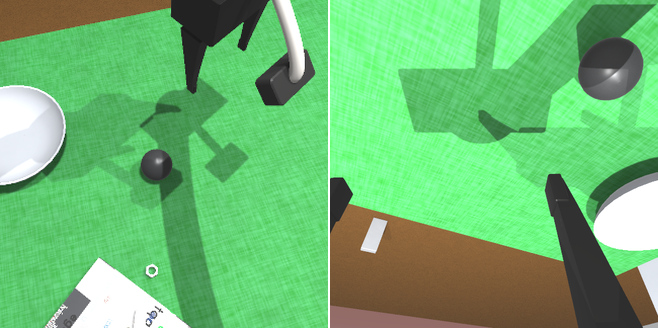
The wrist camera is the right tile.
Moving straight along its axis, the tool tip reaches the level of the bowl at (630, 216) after 141 mm.
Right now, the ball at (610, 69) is 149 mm from the gripper tips.
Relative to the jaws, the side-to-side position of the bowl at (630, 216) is 242 mm to the right.
